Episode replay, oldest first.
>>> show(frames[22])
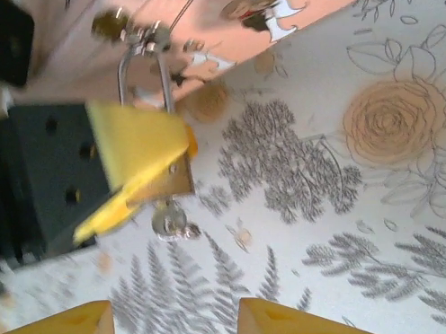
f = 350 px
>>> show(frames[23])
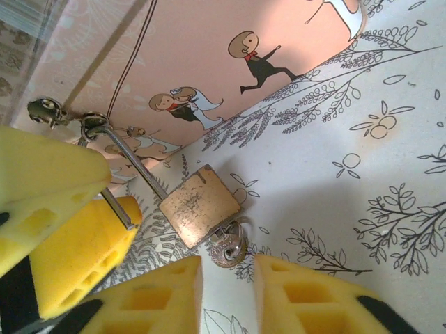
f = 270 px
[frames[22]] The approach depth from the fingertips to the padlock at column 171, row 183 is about 6.1 cm.
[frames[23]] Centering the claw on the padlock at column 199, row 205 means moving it 1.2 cm to the left and 0.8 cm up.
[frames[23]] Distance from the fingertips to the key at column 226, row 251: 2.8 cm.
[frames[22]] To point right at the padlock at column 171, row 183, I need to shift 0.1 cm to the left and 1.1 cm up.
